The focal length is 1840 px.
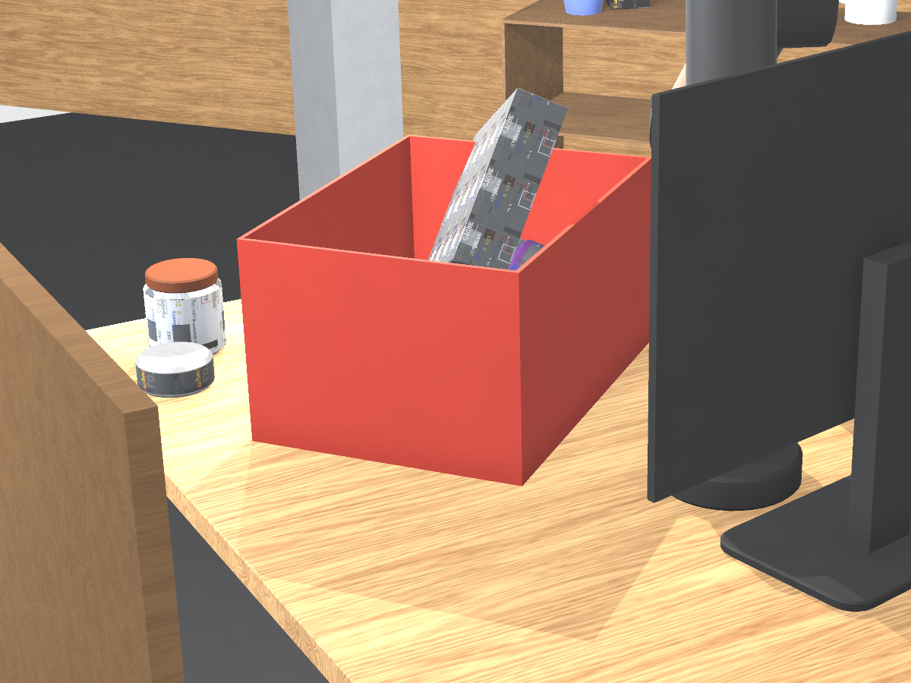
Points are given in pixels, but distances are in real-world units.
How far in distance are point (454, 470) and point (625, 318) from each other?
32.4 centimetres

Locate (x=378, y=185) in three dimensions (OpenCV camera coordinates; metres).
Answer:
(-0.087, -0.177, 2.088)

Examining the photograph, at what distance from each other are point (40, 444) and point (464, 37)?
15.140ft

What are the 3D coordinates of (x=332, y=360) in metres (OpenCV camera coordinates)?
(-0.121, 0.018, 1.822)

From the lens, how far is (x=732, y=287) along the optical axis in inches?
56.89

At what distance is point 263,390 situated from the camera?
1870mm

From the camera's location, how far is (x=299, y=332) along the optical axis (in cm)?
182.7

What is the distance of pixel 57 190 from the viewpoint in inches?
220.83

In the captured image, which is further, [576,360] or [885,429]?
[576,360]

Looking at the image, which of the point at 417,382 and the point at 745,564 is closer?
the point at 745,564

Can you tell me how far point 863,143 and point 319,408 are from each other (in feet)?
2.067

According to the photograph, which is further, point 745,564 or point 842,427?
point 842,427

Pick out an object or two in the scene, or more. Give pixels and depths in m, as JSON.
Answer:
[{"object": "box", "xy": [499, 183], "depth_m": 1.878}, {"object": "monitor", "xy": [789, 305], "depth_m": 1.496}]

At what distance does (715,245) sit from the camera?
141.8cm

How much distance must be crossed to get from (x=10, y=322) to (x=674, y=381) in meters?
0.510

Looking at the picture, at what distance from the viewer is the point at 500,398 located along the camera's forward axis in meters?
1.759

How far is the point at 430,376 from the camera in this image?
178.3 centimetres

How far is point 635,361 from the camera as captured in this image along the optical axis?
2067mm
